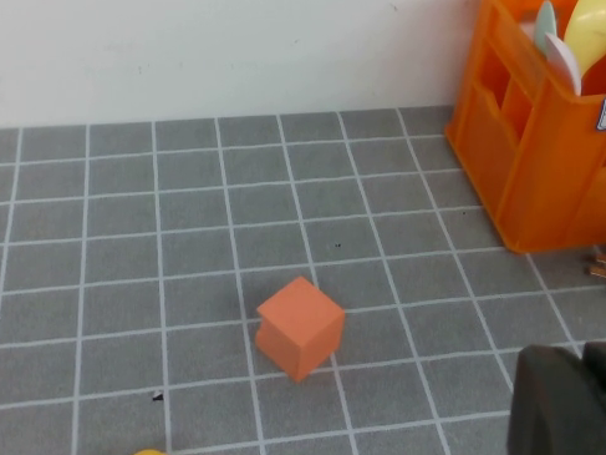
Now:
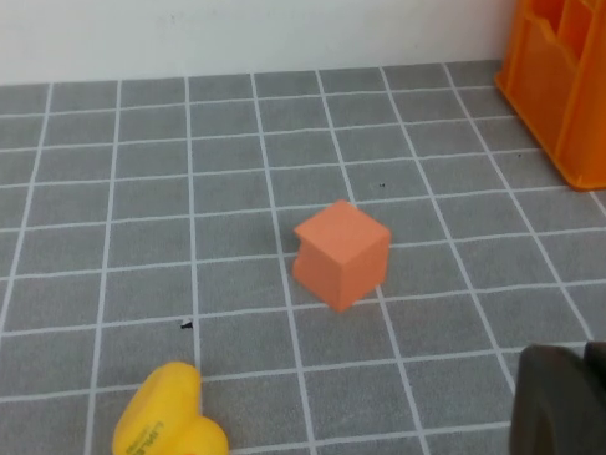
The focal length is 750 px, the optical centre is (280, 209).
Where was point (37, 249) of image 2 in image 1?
[15, 316]
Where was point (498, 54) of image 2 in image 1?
[448, 100]
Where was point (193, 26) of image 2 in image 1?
[160, 77]
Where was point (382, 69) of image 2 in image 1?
[340, 114]
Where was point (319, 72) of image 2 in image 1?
[280, 118]
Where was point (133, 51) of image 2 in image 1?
[101, 99]
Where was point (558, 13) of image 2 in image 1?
[502, 88]
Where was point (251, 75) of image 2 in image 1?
[216, 120]
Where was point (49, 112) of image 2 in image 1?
[19, 162]
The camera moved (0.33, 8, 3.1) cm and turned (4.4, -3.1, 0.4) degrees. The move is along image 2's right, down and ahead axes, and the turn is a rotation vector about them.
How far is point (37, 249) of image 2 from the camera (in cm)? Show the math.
In image 1: (15, 316)
Lens distortion: small
Without the rotation = (15, 316) rotated by (-4.4, 3.1, -0.4) degrees = (57, 375)
Disparity in y = 375 − 249 = 126 px
Pixels from centre = 375 − 209 = 166 px
Depth = (focal length × move down − pixels from centre × move ahead) ÷ disparity = (750 × 8 − 166 × 3.1) ÷ 126 = (6000 − 514.6) ÷ 126 = 5485.4 ÷ 126 = 43.5 cm
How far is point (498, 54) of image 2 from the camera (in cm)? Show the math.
In image 1: (448, 100)
Lens distortion: small
Without the rotation = (448, 100) rotated by (-4.4, 3.1, -0.4) degrees = (489, 156)
Disparity in y = 156 − 54 = 102 px
Pixels from centre = 156 − 209 = -53 px
Depth = (focal length × move down − pixels from centre × move ahead) ÷ disparity = (750 × 8 − (-53) × 3.1) ÷ 102 = (6000 − (-164.3)) ÷ 102 = 6164.3 ÷ 102 = 60.4 cm
